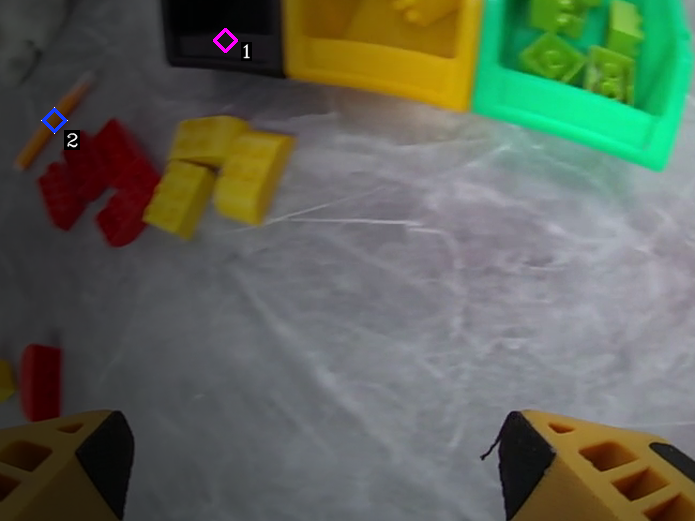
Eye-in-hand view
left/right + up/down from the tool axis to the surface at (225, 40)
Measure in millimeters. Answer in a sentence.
Go 63 mm to the left and 59 mm up.
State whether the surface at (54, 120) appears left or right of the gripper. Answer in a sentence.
Pretty sure it's left.
